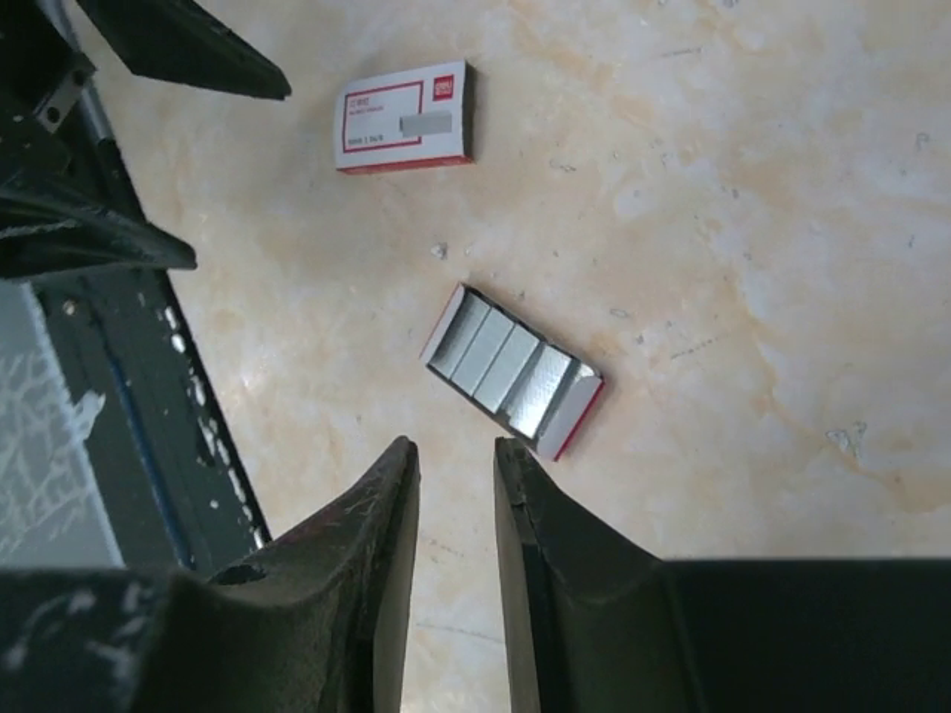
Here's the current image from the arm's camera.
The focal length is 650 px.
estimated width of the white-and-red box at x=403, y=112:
4.1 centimetres
